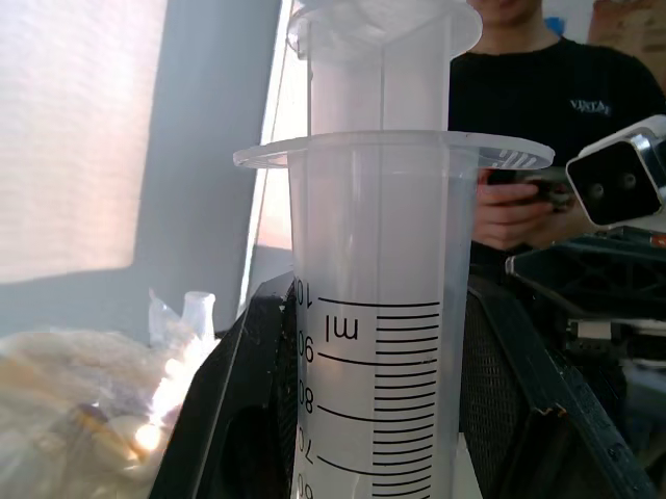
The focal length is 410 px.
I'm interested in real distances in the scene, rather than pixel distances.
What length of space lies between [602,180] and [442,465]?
0.616ft

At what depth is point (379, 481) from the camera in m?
0.085

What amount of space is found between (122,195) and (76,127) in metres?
0.153

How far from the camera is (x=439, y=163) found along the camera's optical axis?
0.078 meters

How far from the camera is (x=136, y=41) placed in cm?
78.4

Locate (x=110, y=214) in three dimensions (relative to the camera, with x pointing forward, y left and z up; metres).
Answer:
(0.820, 0.444, 0.074)

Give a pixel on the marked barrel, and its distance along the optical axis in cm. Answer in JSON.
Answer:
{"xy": [381, 343], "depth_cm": 7.9}

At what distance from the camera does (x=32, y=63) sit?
65.3 cm

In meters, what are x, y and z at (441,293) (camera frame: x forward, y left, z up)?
(0.080, -0.021, -0.008)

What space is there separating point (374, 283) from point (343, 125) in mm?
33

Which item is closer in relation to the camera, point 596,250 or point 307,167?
point 307,167

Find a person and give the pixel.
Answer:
[541, 115]

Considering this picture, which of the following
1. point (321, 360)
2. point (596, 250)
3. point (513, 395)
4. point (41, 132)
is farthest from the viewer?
point (41, 132)

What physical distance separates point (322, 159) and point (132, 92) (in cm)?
86.7

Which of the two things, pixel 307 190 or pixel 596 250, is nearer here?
pixel 307 190

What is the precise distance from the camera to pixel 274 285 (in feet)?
0.310

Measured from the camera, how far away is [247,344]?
73 millimetres

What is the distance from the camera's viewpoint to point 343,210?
79mm

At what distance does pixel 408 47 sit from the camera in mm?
80
